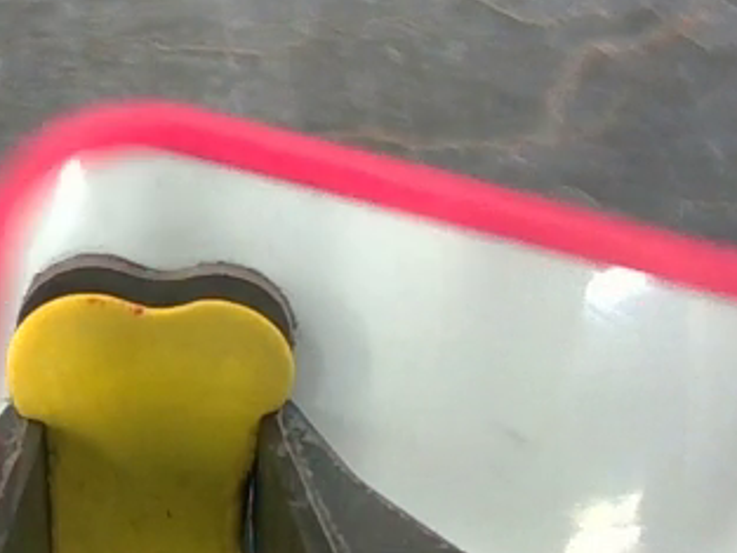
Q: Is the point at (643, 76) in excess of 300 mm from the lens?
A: Yes
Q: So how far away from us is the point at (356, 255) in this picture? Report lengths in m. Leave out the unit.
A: 0.143
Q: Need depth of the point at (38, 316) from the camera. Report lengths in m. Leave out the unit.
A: 0.125
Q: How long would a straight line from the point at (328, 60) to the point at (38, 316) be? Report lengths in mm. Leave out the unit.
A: 242
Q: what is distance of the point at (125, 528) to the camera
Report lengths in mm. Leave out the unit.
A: 134
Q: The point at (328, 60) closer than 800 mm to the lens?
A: Yes
